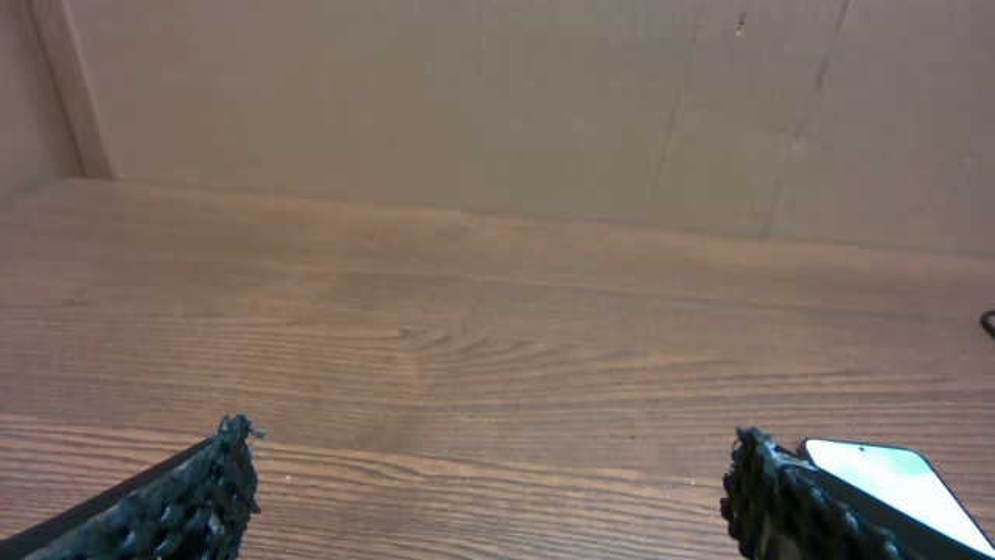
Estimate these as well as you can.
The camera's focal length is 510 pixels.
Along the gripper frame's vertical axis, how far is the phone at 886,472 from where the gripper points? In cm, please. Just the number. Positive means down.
16.5
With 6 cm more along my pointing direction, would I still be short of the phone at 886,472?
yes
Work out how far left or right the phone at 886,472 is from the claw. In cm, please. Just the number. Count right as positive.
23.6
